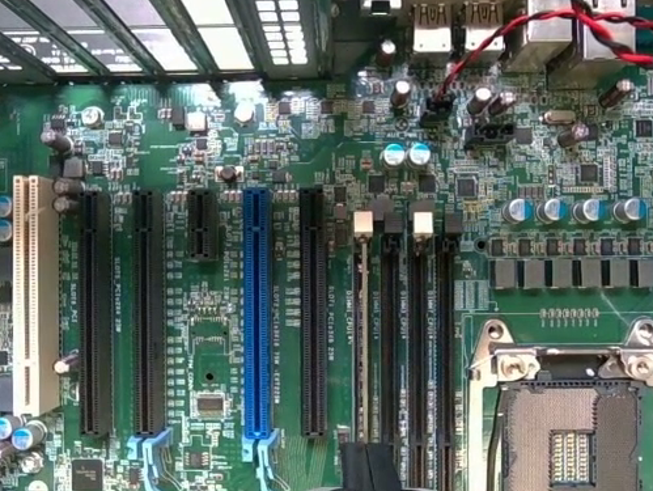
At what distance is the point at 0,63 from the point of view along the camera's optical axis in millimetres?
182

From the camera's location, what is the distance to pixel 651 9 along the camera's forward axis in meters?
0.183

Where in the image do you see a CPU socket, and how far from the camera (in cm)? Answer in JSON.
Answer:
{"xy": [569, 424], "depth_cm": 18.7}

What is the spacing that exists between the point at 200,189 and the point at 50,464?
4.71 inches

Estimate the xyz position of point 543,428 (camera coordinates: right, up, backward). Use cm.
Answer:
(8.1, -6.8, -18.7)

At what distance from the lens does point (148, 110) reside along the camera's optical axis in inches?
7.81

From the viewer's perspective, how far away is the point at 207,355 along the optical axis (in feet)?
0.634

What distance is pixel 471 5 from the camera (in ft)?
0.590

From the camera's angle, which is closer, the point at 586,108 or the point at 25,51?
the point at 25,51

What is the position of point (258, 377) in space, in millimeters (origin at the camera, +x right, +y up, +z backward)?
(-25, -48, -186)

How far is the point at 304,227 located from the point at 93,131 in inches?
3.54

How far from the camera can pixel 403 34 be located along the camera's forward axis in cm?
19.3

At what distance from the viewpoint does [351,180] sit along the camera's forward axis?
7.70 inches

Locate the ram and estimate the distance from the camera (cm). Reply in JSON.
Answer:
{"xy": [361, 338], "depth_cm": 19.0}

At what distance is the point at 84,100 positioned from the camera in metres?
0.199

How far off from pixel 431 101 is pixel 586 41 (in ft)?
0.169

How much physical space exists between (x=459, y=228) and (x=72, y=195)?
0.462 feet

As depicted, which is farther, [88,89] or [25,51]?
[88,89]
